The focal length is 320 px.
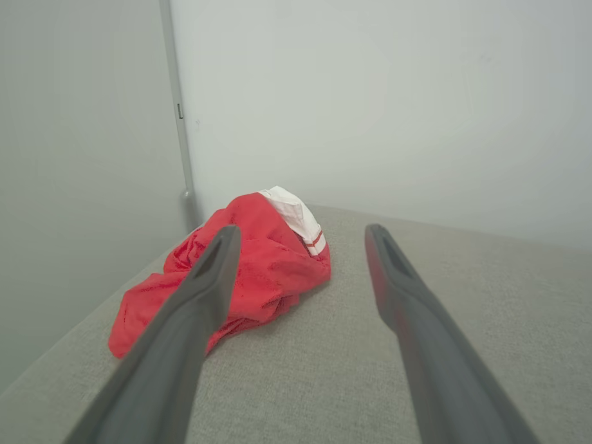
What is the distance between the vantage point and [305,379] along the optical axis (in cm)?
25.0

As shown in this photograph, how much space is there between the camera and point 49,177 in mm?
515

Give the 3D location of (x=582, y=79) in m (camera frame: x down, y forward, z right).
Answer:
(-0.244, 0.485, 0.490)

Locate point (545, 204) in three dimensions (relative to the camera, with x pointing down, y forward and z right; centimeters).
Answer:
(-3.4, 59.0, 49.7)

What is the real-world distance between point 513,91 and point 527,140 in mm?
97

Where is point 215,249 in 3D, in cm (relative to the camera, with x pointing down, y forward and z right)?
(0.8, 9.4, -2.4)

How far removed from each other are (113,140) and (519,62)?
75.9cm

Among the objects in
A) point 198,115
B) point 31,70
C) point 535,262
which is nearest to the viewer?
point 535,262

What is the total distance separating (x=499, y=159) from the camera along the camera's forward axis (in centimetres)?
58.4

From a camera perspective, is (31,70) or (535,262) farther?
(31,70)

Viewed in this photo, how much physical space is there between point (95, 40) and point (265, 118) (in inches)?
13.28

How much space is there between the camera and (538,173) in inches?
22.44

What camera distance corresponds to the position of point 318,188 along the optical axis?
75.0 cm

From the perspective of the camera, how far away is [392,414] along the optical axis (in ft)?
0.74

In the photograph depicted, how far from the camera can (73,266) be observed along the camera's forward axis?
583 millimetres

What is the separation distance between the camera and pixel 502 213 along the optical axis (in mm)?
625

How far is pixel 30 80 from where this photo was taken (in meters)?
0.46

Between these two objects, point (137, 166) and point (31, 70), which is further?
point (137, 166)

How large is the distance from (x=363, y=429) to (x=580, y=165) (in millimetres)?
632

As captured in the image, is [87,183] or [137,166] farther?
[137,166]

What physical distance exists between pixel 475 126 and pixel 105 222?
0.74 meters

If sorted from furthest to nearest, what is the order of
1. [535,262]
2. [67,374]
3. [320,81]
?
[320,81] → [535,262] → [67,374]

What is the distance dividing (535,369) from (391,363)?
0.12m
